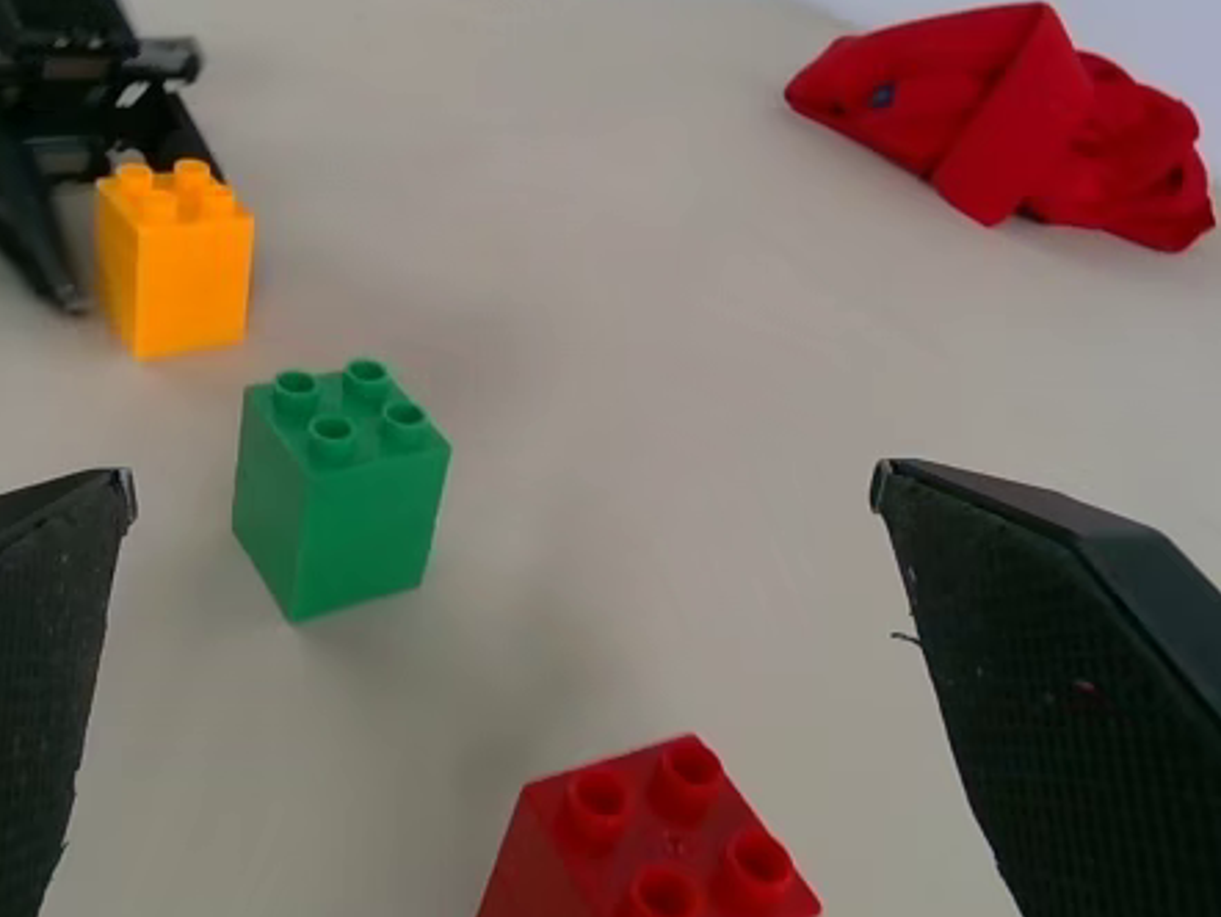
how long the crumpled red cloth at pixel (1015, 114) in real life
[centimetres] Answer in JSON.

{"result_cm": 19.2}

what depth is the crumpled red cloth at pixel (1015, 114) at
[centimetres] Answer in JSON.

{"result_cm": 51.0}

